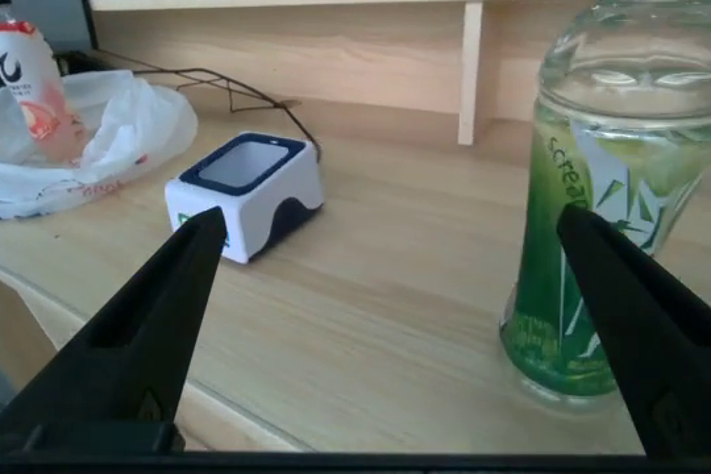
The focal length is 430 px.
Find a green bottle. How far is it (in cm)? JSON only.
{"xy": [615, 198], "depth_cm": 15.4}
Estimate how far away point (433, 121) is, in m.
0.603
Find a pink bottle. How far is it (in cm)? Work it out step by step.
Location: (24, 79)
Endpoints: (10, 92), (56, 66)
Size in the image = √((56 - 10)² + (92 - 66)²) = 53 px
Physical size ≈ 6.5 cm
Depth = focal length · physical size / size in the image = 430 · 6.5 / 53 = 52.7 cm
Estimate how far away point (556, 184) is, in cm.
17.0
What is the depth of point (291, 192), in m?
0.383
